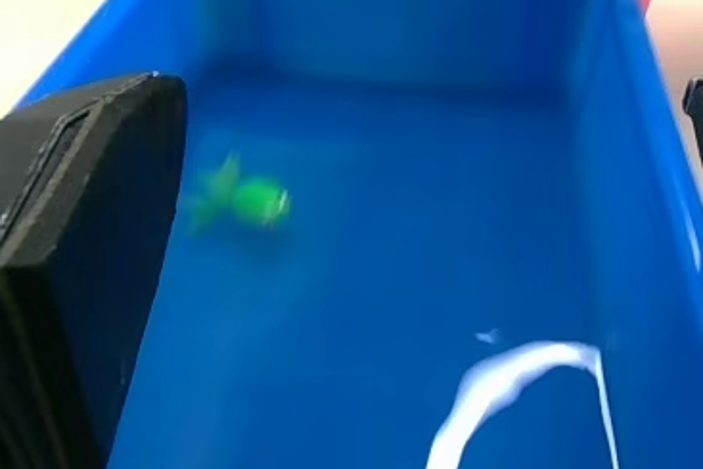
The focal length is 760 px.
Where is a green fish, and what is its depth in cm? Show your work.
Location: (257, 201)
Edges: (204, 191), (287, 189)
Size in pixels = √((287 − 204)² + (191 − 189)²) = 83 px
True size ≈ 3.1 cm
Distance = focal length × true size / size in pixels = 760 × 3.1 / 83 = 28.4 cm
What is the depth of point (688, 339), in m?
0.175
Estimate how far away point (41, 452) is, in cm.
6.4
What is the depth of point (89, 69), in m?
0.243
